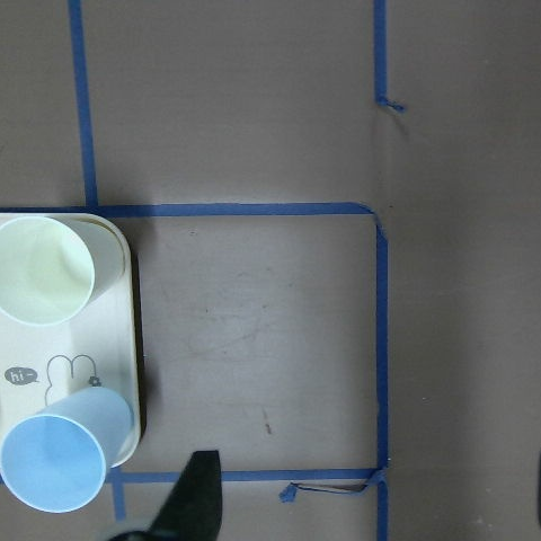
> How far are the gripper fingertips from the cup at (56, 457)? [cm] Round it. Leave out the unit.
38
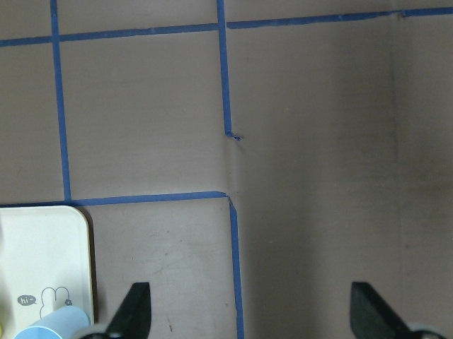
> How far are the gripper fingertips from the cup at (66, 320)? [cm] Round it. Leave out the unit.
39
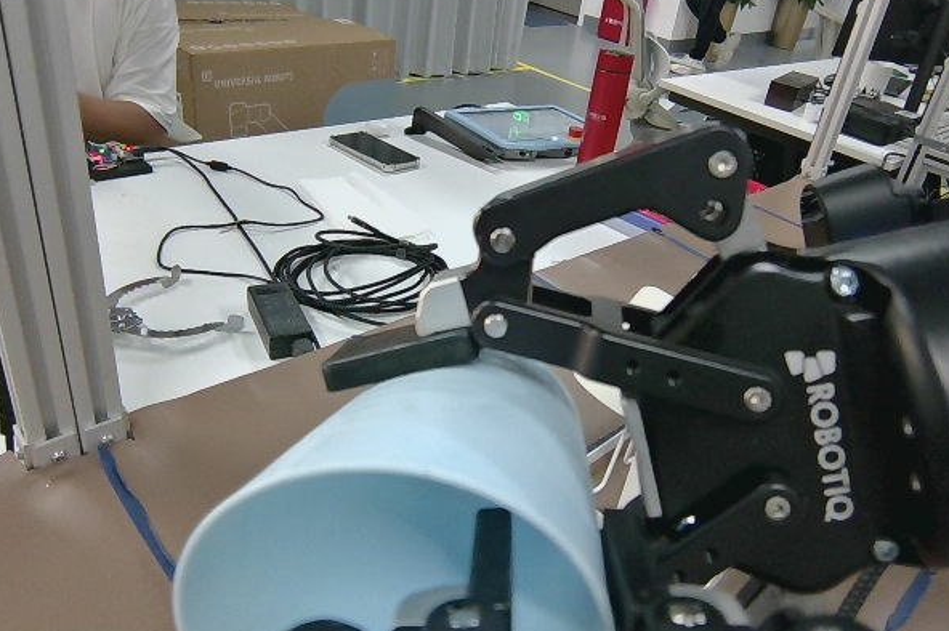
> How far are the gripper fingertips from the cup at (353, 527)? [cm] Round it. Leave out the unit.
5
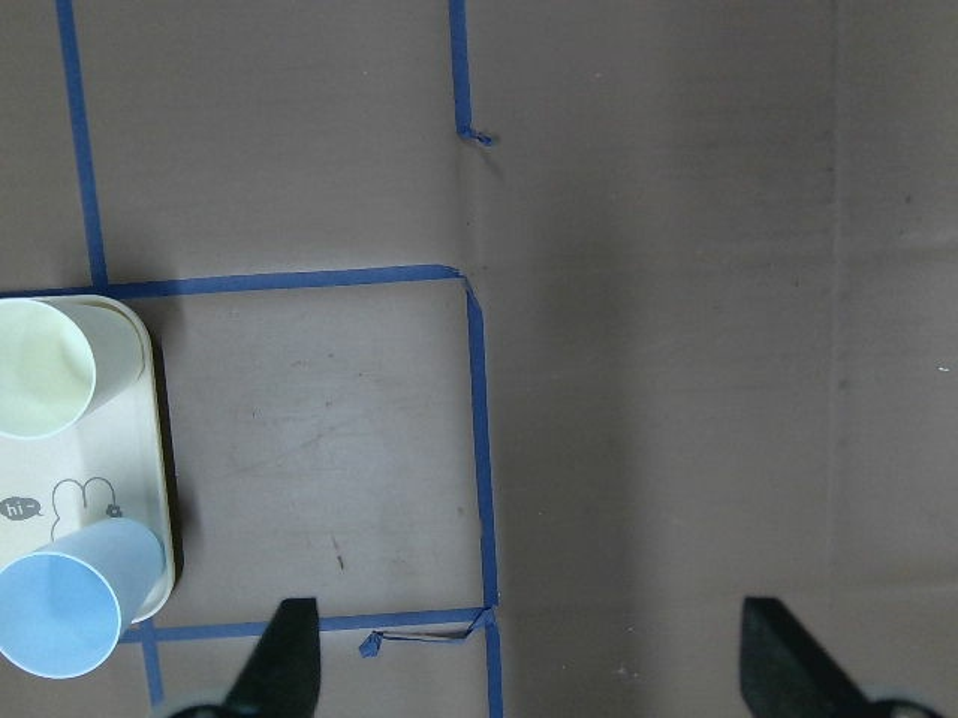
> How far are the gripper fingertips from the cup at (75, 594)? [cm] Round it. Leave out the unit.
42
